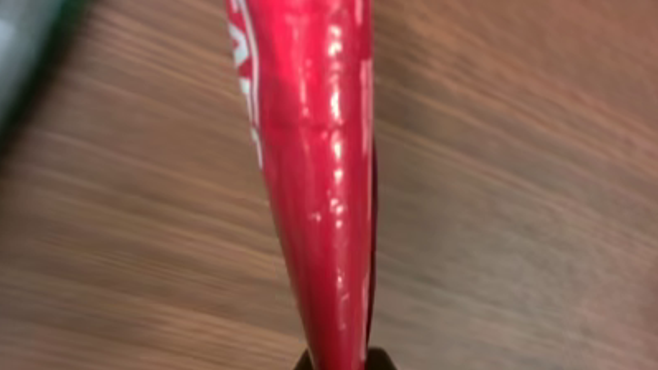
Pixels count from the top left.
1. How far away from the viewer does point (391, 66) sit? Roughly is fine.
0.15 m
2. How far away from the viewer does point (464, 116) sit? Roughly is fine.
0.15 m
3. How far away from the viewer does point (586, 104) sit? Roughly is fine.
0.16 m
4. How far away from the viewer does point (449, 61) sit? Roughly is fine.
0.15 m
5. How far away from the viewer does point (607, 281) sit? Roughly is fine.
0.17 m
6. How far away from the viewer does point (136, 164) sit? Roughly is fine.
0.13 m
